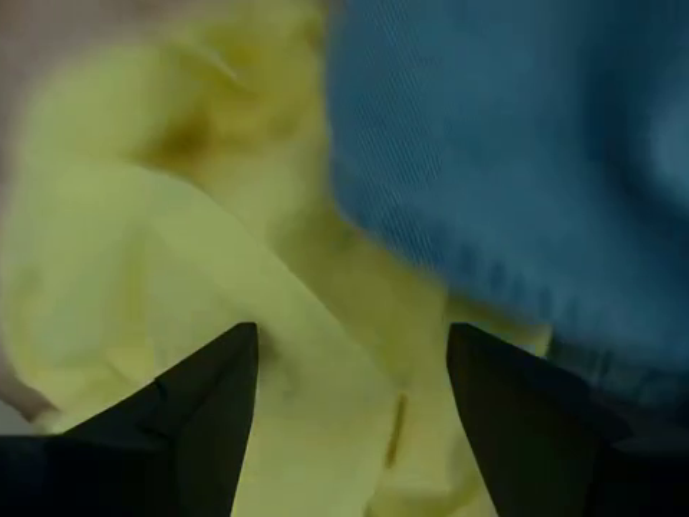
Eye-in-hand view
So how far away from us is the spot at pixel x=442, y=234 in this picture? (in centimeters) Around 12.2cm.
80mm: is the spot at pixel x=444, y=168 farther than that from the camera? yes
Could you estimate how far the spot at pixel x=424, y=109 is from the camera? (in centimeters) About 11.5cm from the camera.
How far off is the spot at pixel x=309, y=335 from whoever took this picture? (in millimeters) Maybe 128mm.
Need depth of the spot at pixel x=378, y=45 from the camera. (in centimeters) About 11.3cm.
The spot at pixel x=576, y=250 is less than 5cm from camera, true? no
